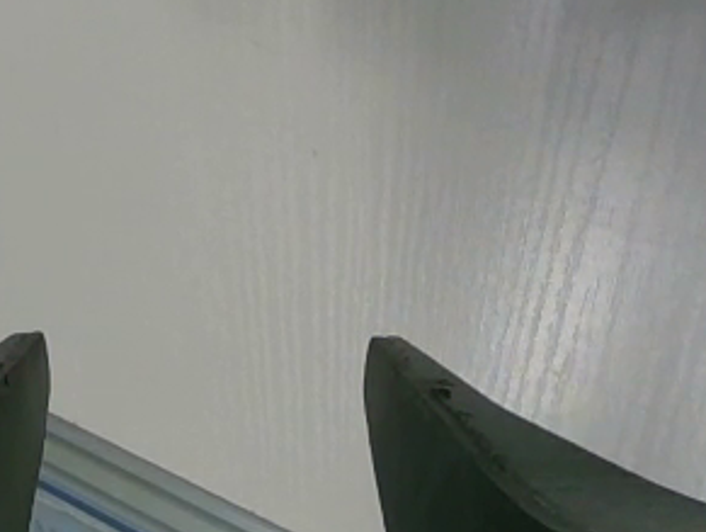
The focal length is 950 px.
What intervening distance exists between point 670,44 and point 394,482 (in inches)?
3.82

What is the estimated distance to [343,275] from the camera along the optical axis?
0.864ft

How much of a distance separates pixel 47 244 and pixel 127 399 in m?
0.079

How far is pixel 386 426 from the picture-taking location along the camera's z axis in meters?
0.137

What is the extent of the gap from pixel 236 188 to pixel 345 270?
0.121ft

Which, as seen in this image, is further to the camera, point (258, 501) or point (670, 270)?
point (258, 501)

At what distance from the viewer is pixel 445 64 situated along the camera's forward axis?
7.98 inches

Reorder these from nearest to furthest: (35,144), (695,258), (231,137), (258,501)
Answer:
(695,258) → (231,137) → (35,144) → (258,501)

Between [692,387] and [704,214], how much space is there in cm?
5.1

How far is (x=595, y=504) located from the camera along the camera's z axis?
0.086 meters

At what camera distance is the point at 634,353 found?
235 mm

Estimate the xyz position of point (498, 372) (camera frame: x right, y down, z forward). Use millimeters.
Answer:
(38, 28, 261)

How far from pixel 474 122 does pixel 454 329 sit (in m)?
0.067

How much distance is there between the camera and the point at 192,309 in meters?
0.311

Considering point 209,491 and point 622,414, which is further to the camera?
point 209,491

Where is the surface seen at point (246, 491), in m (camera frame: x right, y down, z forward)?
(-0.042, 0.089, 0.380)

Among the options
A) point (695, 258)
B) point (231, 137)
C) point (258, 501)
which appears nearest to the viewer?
point (695, 258)

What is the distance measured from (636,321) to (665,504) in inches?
5.73

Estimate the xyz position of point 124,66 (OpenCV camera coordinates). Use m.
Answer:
(-0.060, -0.052, 0.246)

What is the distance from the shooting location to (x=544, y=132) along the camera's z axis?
20.3 cm

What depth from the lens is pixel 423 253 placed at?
24.3 centimetres

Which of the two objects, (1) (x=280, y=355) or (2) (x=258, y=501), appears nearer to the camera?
(1) (x=280, y=355)

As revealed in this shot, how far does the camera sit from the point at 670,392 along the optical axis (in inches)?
9.39
